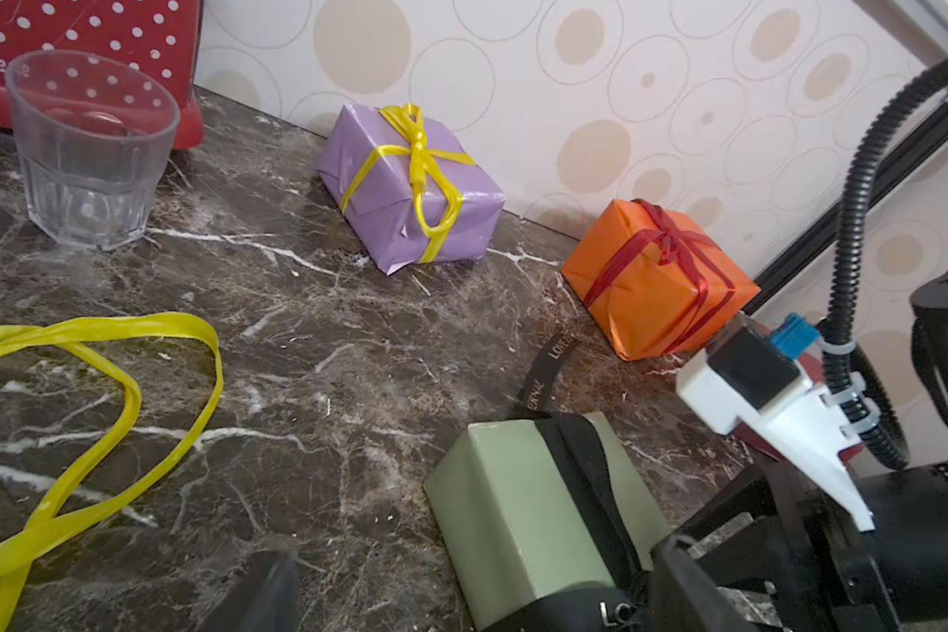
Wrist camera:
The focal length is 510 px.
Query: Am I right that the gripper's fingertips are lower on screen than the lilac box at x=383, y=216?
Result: yes
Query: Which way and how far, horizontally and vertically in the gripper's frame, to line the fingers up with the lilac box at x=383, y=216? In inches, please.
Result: left 3 and down 2
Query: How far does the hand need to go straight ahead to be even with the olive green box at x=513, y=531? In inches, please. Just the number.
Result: 5
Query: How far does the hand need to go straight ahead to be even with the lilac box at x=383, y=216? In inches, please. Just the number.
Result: 14
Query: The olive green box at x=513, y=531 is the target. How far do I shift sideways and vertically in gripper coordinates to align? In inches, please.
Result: right 1 and down 6
